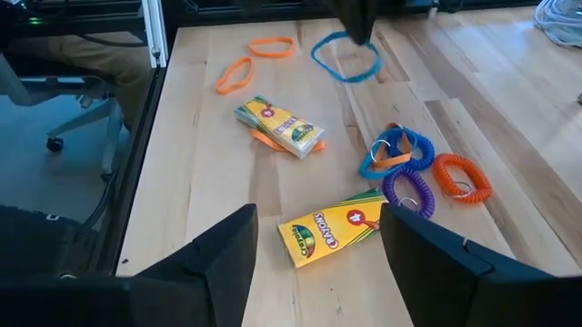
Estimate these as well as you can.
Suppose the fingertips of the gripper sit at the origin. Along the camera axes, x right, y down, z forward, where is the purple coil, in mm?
(92, -10, 172)
